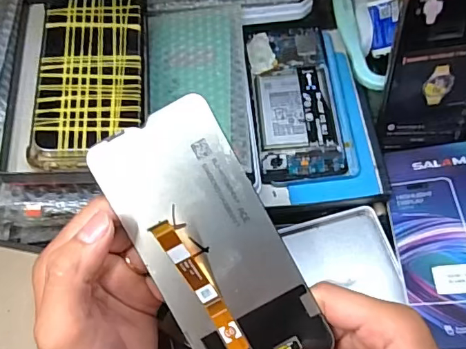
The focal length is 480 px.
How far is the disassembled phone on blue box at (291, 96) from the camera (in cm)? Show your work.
Endpoints: (287, 29), (305, 179)
Actual size ≈ 13.2 cm
Size in the image = √((305 - 287)² + (179 - 29)²) = 151 px
Distance from the camera = focal length × actual size / size in the image = 480 × 13.2 / 151 = 42.0 cm
